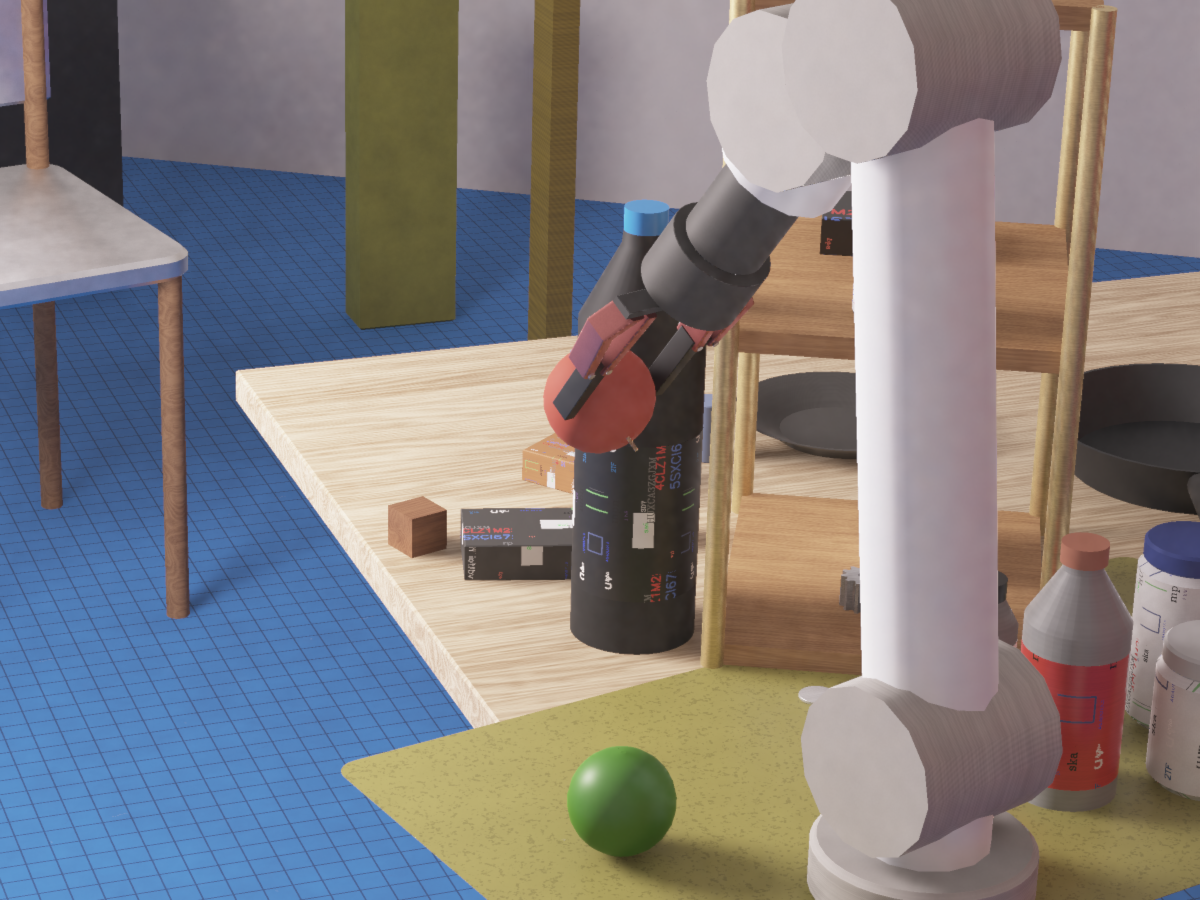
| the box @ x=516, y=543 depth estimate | 7.4 feet |
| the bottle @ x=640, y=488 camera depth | 6.9 feet |
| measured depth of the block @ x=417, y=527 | 7.5 feet |
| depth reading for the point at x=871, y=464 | 5.8 feet |
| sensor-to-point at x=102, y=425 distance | 14.2 feet |
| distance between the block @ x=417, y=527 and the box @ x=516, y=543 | 0.3 feet |
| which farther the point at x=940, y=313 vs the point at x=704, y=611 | The point at x=704, y=611 |
